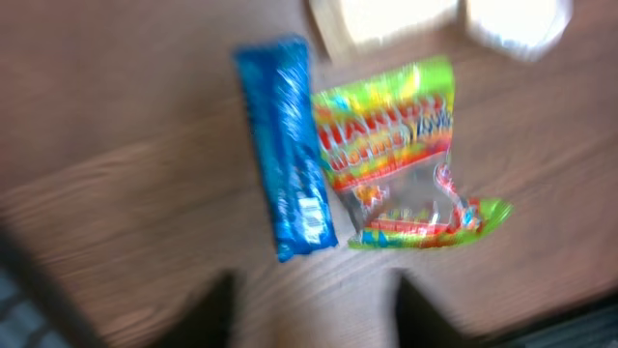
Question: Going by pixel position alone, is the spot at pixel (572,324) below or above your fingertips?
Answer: Below

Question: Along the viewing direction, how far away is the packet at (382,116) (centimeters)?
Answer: 26 centimeters

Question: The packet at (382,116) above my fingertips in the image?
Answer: Yes

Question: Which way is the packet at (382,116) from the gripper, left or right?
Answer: Right

